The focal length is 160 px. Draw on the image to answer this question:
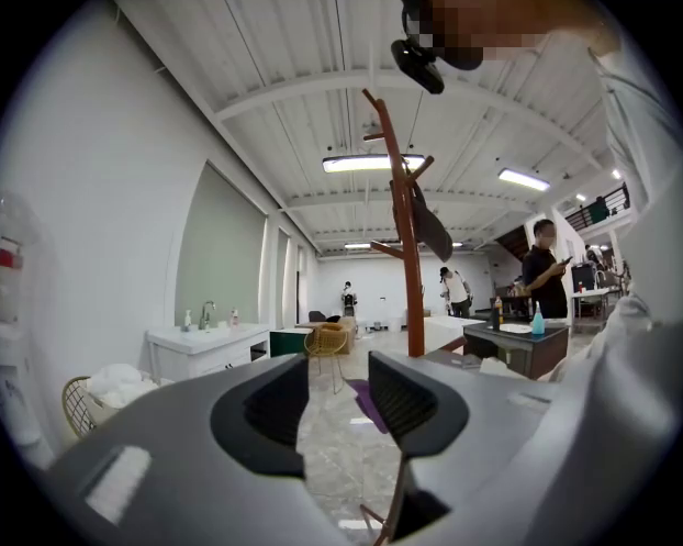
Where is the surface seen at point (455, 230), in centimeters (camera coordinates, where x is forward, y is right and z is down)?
(383.8, 302.4, -114.3)

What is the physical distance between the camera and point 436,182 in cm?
226.5

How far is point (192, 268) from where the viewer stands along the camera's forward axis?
3.758 ft

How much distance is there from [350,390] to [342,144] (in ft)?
9.31

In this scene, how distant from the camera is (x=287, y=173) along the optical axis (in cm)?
208.4

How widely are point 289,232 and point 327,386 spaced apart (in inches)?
112.33

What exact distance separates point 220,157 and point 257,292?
182.1cm

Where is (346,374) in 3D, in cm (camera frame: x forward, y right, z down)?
(204.0, 6.9, 137.6)

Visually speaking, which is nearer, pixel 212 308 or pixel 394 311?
pixel 212 308

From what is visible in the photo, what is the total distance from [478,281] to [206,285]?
6.09 m

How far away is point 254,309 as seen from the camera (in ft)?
7.16

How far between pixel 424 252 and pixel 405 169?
458.2 cm

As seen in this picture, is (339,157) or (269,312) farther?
(269,312)

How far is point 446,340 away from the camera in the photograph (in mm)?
2106

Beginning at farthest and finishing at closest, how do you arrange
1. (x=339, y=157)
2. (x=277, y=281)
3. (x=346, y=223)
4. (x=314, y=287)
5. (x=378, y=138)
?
1. (x=314, y=287)
2. (x=346, y=223)
3. (x=277, y=281)
4. (x=339, y=157)
5. (x=378, y=138)

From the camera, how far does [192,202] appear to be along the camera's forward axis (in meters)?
1.12

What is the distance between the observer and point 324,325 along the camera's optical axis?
3.08 meters

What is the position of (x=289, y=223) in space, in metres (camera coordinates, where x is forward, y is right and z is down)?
(3.263, -1.079, -1.028)

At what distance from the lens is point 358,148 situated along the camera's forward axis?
172.4 centimetres

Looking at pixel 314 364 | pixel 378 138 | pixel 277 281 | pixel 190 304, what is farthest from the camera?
pixel 277 281

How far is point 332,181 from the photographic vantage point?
2340 mm

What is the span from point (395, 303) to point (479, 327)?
339.8 centimetres

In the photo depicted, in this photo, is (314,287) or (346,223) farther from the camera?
(314,287)
